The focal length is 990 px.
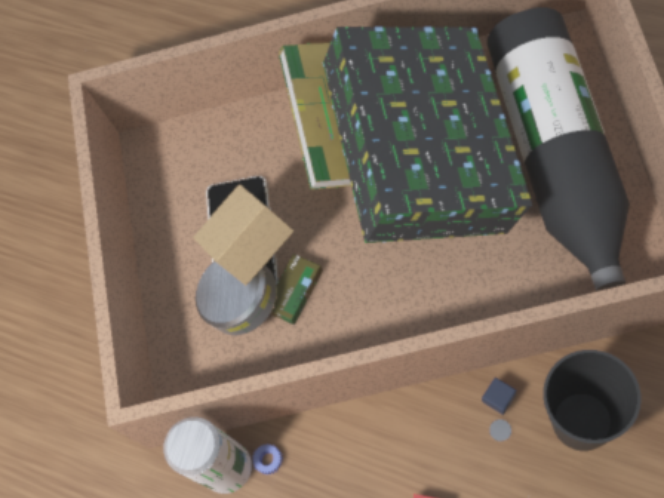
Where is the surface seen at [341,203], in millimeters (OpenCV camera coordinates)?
(11, -51, 1119)

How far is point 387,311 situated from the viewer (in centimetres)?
106.4

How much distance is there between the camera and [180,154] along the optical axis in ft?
3.856

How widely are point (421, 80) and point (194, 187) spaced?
0.310 metres

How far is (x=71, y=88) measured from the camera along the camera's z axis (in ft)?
3.582

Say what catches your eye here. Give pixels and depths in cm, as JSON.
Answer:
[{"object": "block", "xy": [498, 396], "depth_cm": 99.0}, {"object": "box", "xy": [423, 134], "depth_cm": 97.1}, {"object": "bottle", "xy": [562, 140], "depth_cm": 100.9}, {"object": "cup", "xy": [590, 399], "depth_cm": 99.6}]

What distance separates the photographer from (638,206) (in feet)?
3.484

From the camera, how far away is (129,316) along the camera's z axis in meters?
1.055

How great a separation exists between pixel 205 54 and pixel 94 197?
7.92 inches

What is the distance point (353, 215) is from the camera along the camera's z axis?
1111 millimetres

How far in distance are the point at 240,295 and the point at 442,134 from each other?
0.266 m

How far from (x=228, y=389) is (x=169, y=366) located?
16.3cm

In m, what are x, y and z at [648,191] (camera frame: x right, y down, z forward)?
(0.340, -0.061, 1.066)

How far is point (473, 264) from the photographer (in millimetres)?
1068

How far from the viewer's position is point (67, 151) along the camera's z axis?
1.205 meters
